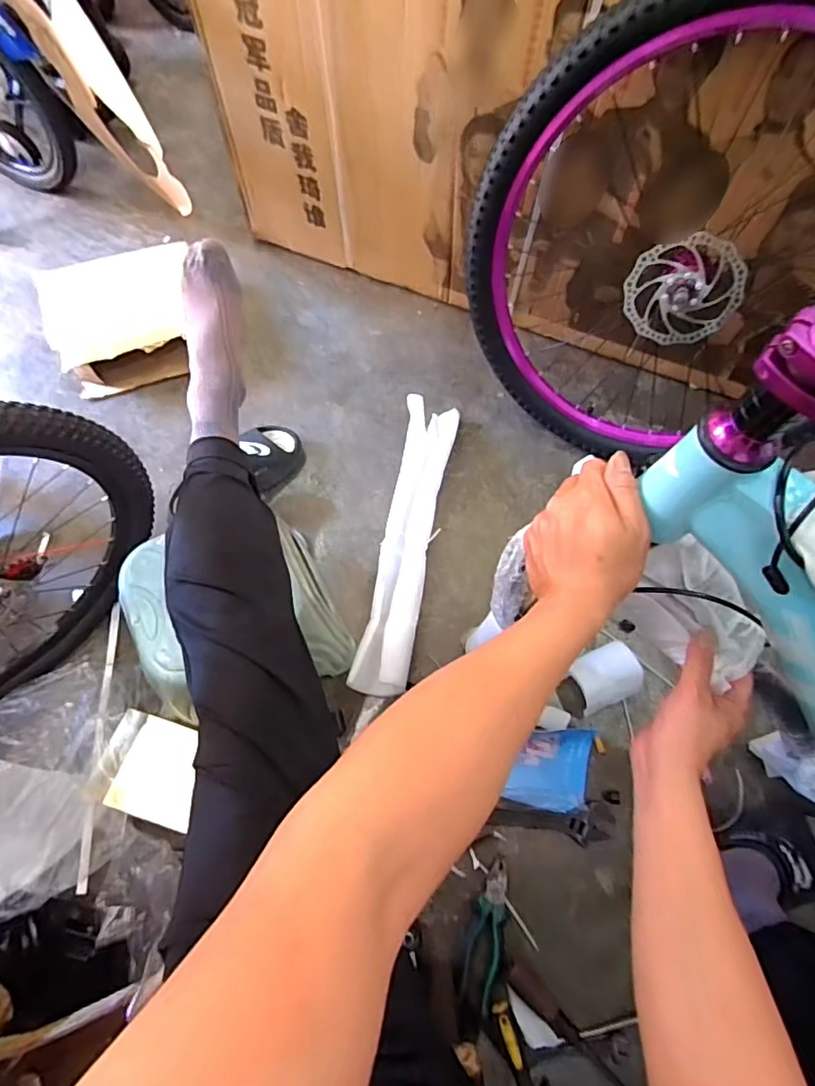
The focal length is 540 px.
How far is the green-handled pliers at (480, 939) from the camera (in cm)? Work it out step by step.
Edge pixels: (494, 860), (474, 1041)
Real size across the line of sight ~ 24.6 cm
Size in pixels = sqrt((494 - 474)**2 + (1041 - 860)**2) = 182 px
Distance = focal length * real size / size in pixels = 540 * 24.6 / 182 = 73.0 cm
